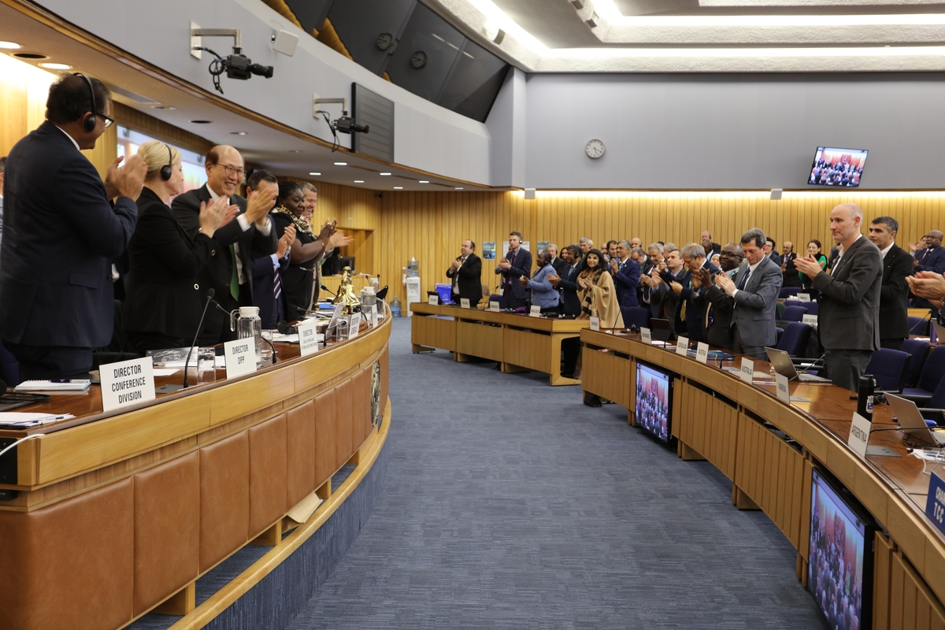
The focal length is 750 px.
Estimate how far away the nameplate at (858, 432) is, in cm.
236.2
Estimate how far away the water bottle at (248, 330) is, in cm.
263.9
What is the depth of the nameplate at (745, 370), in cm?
387.1
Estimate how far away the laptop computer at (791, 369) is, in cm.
361.3
